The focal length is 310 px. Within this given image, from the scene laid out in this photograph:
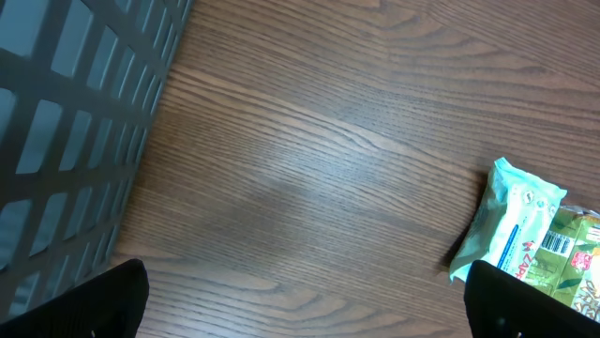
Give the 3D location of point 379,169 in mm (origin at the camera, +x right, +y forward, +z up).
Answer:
(74, 291, 0)

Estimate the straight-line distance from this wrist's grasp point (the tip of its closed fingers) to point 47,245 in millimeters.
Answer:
119

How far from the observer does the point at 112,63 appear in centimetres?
14.0

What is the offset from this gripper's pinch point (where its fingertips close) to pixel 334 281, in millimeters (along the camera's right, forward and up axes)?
(32, 194, -72)

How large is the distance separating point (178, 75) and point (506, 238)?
1.081ft

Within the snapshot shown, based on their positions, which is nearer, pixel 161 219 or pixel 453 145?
pixel 161 219

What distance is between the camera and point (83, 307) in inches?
2.59

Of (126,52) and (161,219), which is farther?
(161,219)

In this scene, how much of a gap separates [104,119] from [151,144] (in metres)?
0.122

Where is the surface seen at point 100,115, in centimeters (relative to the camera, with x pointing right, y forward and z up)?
(-9.6, 14.5, 2.6)

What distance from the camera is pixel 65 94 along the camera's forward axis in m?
0.113

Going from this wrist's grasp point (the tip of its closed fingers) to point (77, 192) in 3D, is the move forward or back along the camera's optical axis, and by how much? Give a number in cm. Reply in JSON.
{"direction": "forward", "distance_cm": 5.1}

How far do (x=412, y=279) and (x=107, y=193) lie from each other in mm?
271

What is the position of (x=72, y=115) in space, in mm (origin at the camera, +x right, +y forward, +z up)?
(-93, 122, 22)

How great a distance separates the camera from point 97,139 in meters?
0.149

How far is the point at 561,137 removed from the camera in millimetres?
312

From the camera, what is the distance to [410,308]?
0.978 ft

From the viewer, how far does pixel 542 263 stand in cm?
29.9

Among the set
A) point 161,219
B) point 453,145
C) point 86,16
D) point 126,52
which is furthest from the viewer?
point 453,145

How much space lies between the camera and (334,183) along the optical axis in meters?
0.287

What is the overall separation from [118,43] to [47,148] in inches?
2.28

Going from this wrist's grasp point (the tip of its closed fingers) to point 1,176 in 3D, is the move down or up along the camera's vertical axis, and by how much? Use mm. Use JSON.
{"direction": "up", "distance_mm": 31}

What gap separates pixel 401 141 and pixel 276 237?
150mm

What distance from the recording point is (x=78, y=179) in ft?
0.469

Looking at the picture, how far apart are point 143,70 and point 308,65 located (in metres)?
0.148

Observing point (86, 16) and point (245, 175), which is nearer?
point (86, 16)

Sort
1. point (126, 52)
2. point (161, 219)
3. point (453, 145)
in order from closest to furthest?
point (126, 52) < point (161, 219) < point (453, 145)
